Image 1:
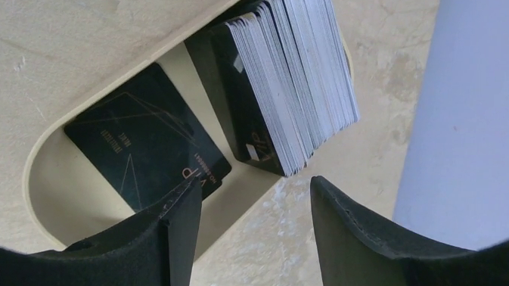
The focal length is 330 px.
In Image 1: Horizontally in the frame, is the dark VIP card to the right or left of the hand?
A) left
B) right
A
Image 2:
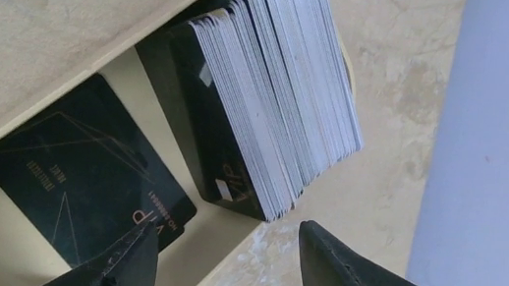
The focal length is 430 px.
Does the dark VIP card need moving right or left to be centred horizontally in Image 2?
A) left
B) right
B
